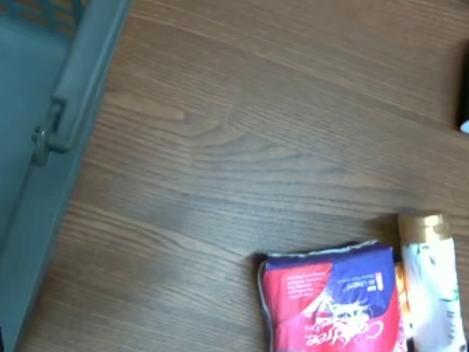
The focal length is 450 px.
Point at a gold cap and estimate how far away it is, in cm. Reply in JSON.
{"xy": [424, 228], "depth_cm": 44.0}
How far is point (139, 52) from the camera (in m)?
0.469
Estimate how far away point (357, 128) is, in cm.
50.4
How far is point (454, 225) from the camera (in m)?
0.511
